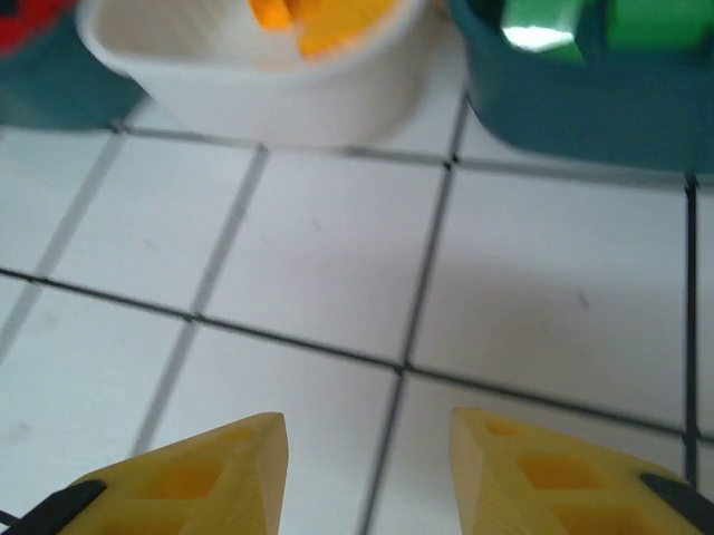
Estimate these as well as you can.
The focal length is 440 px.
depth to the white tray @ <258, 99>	18.4 cm
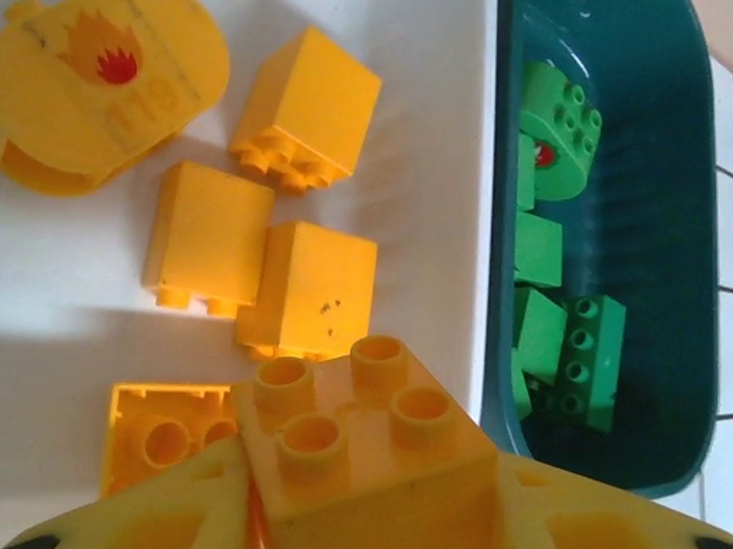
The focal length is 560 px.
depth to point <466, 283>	16.9 cm
